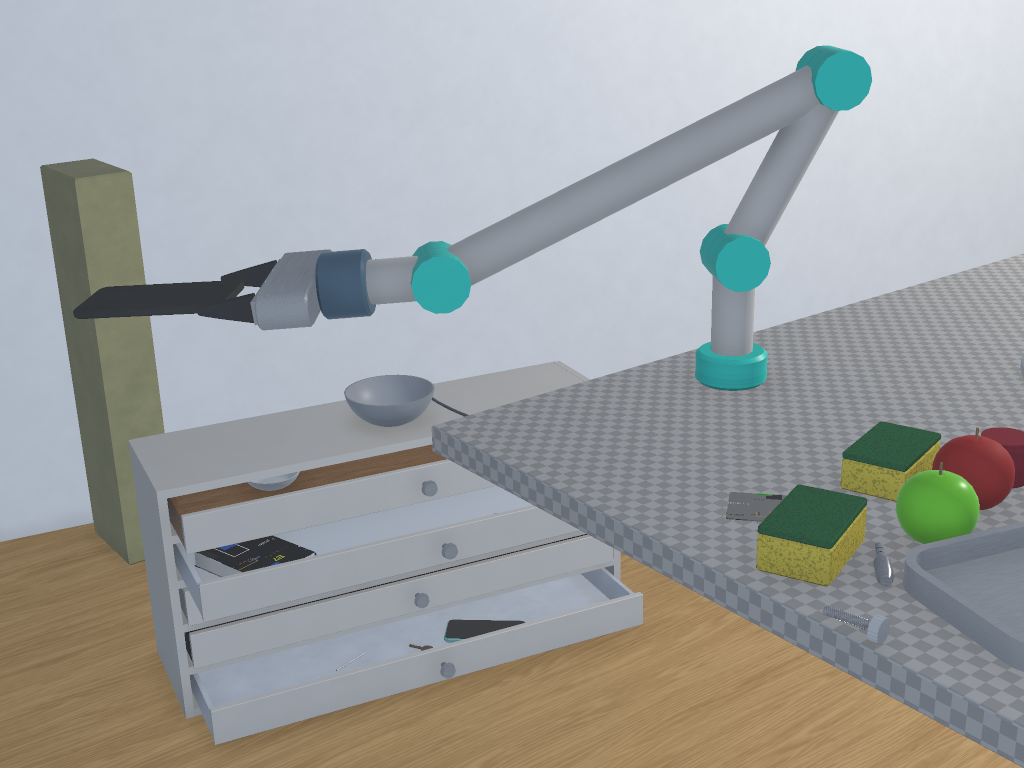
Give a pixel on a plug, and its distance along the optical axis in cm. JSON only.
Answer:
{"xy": [883, 566], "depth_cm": 99.0}

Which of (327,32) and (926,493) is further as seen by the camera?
(327,32)

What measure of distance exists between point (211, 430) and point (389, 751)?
2.161 ft

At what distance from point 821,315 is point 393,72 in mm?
1641

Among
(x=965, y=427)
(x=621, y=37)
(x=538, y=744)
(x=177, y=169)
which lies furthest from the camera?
(x=621, y=37)

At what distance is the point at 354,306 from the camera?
1289 millimetres

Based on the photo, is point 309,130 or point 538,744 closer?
point 538,744

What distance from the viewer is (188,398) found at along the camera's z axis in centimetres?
302.0

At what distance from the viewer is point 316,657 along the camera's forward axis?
240.4 cm

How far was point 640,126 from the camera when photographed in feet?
10.915

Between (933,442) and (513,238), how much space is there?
441mm

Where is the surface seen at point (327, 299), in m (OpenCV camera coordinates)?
(-0.182, -0.083, 1.284)

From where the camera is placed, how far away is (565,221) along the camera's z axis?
1.291m

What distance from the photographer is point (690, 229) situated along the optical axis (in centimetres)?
348.8

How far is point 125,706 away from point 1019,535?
1732mm

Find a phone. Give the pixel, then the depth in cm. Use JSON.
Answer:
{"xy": [156, 299], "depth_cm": 131.6}

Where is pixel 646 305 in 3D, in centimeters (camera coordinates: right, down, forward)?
(36.2, -21.1, 350.0)

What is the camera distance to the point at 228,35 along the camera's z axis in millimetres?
2815

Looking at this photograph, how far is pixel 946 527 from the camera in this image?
3.333ft
